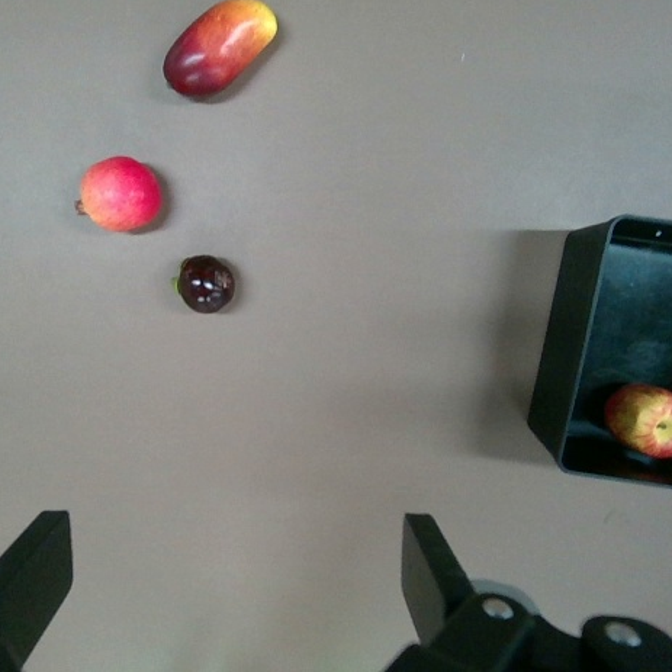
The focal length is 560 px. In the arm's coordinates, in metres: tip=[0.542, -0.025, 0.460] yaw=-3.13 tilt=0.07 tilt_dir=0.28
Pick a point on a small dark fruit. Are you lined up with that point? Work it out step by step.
Small dark fruit: at (203, 283)
Going straight down, the gripper lands at: (290, 341)
Offset right in the image ≈ -0.084 m
Offset up in the image ≈ 0.067 m
Image right, in the arm's axes = (cos(yaw), sin(yaw)) = (cos(-3.13), sin(-3.13)) = (-1.000, -0.012)
Image up, in the arm's axes = (-sin(yaw), cos(yaw)) = (0.012, -1.000)
Move = offset right * image right + offset up * image up = -0.084 * (-1.000, -0.012) + 0.067 * (0.012, -1.000) = (0.085, -0.066) m
Goal = tip + move = (0.542, -0.025) + (0.085, -0.066) = (0.627, -0.091) m
Distance to move = sqrt(0.085^2 + (-0.066)^2) = 0.108 m
Lined up (within 0.02 m)? 0.108 >= 0.02, so no
